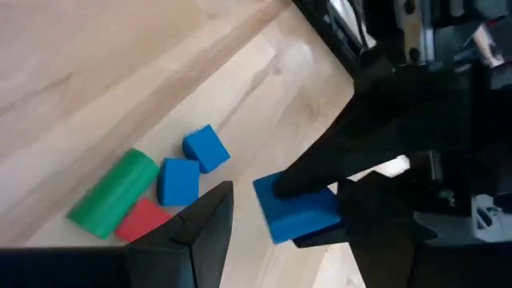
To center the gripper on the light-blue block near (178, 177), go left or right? left
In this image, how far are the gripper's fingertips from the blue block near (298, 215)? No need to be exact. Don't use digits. twelve millimetres
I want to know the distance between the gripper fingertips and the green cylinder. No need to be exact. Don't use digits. one hundred twenty-seven millimetres
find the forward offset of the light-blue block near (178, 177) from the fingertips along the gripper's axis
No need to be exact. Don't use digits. ninety millimetres
